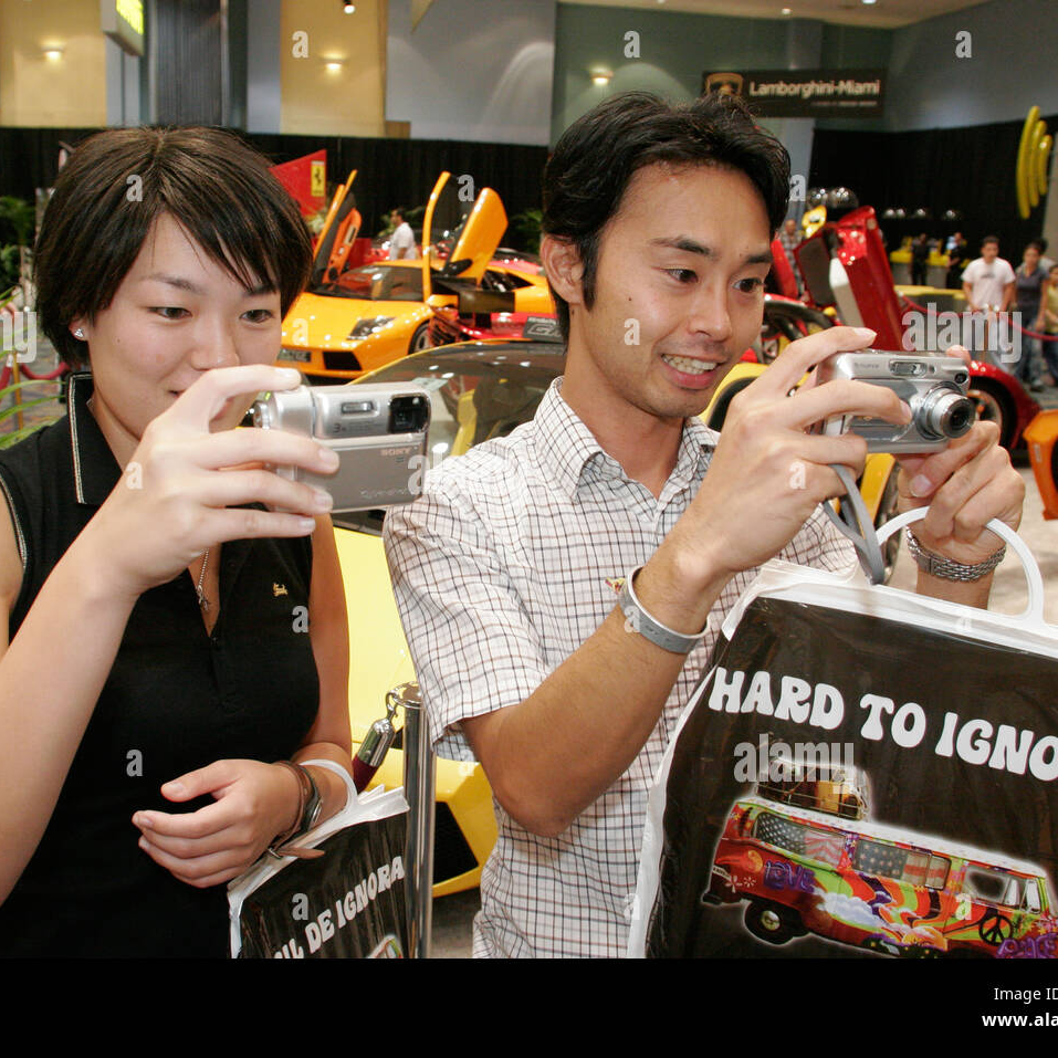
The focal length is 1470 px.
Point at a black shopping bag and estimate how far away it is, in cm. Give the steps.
Location: (332, 890)
Opposite edges: (233, 956), (406, 838)
Apparent span = √((406 - 233)² + (956 - 838)²) = 209 px
Physical span ≈ 18.3 cm
Distance = focal length · physical span / apparent span = 1470 · 18.3 / 209 = 128.7 cm
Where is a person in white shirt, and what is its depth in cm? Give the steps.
Location: (635, 509)
Opposite edges: (505, 955), (750, 114)
Apparent span = √((750 - 505)² + (955 - 114)²) = 876 px
Physical span ≈ 79.2 cm
Distance = focal length · physical span / apparent span = 1470 · 79.2 / 876 = 132.9 cm
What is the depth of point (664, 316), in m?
1.32
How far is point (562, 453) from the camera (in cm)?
138.6
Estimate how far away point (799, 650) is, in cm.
112.6
